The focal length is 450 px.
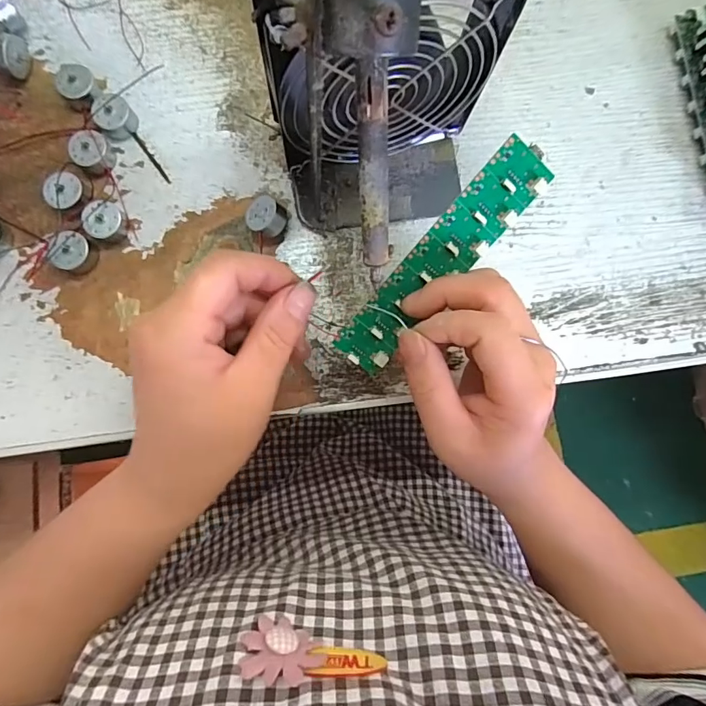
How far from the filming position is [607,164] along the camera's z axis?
0.310 m

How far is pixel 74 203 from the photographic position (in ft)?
0.904

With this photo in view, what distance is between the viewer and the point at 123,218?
0.284 m

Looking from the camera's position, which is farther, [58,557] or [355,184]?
[355,184]

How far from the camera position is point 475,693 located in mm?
193

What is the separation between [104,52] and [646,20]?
38.2cm

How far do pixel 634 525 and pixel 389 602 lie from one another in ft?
3.261

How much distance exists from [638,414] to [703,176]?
0.800 metres

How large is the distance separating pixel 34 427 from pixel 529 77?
39.9 centimetres

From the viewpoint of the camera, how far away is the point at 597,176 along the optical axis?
1.013 feet

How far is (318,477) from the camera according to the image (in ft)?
1.387

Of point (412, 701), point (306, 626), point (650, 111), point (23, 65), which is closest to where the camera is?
point (412, 701)

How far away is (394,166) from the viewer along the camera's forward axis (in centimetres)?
29.8

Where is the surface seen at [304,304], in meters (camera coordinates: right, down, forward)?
(-0.023, -0.023, 0.210)

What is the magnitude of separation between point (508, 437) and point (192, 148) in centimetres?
26.5

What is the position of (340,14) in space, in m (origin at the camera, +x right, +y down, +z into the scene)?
(-0.004, -0.108, 0.142)

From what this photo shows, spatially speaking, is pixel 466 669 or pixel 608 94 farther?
pixel 608 94

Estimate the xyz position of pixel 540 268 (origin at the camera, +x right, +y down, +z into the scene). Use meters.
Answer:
(0.126, -0.057, 0.300)

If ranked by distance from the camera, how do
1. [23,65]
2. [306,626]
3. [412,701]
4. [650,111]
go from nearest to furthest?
1. [412,701]
2. [306,626]
3. [23,65]
4. [650,111]

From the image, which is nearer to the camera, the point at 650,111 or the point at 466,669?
the point at 466,669

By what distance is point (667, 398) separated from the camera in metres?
0.944

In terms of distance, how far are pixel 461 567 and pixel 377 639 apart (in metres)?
0.068

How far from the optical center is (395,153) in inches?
11.70
